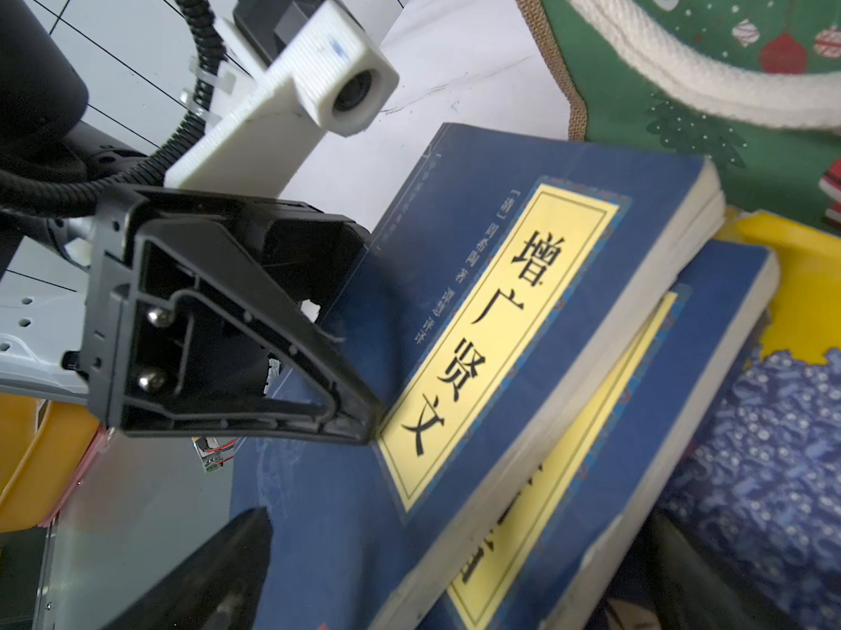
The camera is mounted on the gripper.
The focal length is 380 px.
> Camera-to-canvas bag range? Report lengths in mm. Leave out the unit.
90
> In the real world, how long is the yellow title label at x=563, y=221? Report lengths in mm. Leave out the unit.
94
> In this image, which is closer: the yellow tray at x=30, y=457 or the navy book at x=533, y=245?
navy book
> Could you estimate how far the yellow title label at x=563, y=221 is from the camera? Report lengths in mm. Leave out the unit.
110
